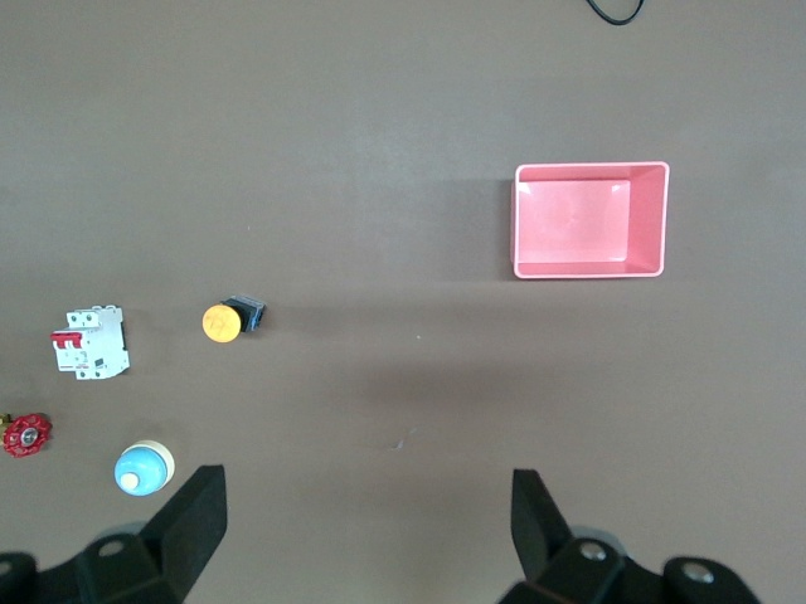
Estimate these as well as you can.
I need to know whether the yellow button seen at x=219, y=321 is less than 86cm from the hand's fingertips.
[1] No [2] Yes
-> [2] Yes
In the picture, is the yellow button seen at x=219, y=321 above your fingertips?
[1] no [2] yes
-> [2] yes
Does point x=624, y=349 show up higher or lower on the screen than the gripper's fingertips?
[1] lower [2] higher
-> [2] higher
